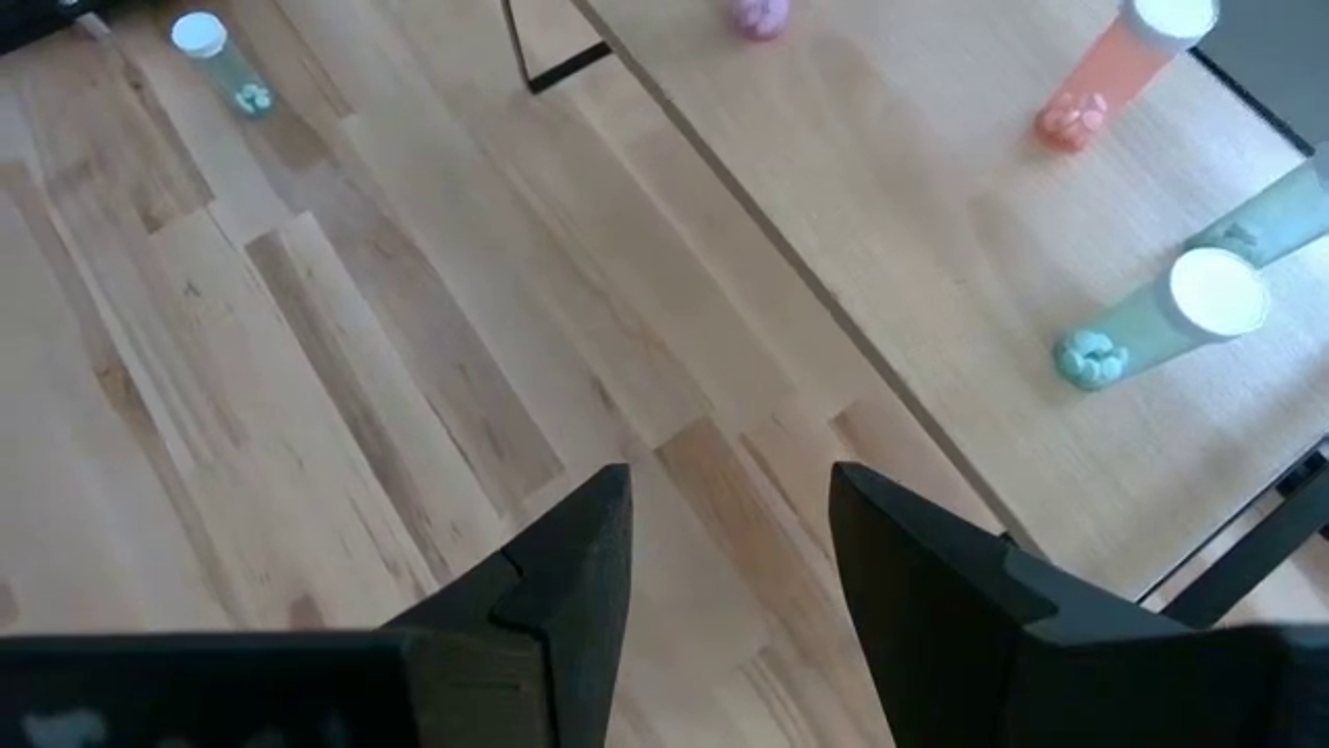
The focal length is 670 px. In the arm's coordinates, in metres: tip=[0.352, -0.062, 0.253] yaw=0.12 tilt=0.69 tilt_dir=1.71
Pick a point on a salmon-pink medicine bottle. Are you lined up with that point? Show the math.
Salmon-pink medicine bottle: at (1155, 44)
Where the gripper would land, going straight down: (705, 569)
Gap right in the image ≈ 0.138 m
Gap up in the image ≈ 0.149 m
Image right, in the arm's axes = (cos(yaw), sin(yaw)) = (cos(0.12), sin(0.12)) = (0.993, 0.120)
Image up, in the arm's axes = (-sin(yaw), cos(yaw)) = (-0.120, 0.993)
Move = gap right · image right + gap up · image up = 0.138 · (0.993, 0.120) + 0.149 · (-0.120, 0.993) = (0.119, 0.165) m
New position = tip + move = (0.352, -0.062) + (0.119, 0.165) = (0.471, 0.103) m
Length of the move = √(0.119² + 0.165²) = 0.203 m
Lined up (within 0.02 m)? 0.203 ≥ 0.02, so no
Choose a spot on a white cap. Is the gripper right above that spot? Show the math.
White cap: at (196, 32)
Where the gripper would land, going straight down: (705, 569)
Gap right in the image ≈ -0.290 m
Gap up in the image ≈ 0.289 m
Image right, in the arm's axes = (cos(yaw), sin(yaw)) = (cos(0.12), sin(0.12)) = (0.993, 0.120)
Image up, in the arm's axes = (-sin(yaw), cos(yaw)) = (-0.120, 0.993)
Move = gap right · image right + gap up · image up = -0.290 · (0.993, 0.120) + 0.289 · (-0.120, 0.993) = (-0.323, 0.252) m
New position = tip + move = (0.352, -0.062) + (-0.323, 0.252) = (0.029, 0.190) m
Length of the move = √((-0.323)² + 0.252²) = 0.410 m
Lined up (within 0.02 m)? 0.410 ≥ 0.02, so no
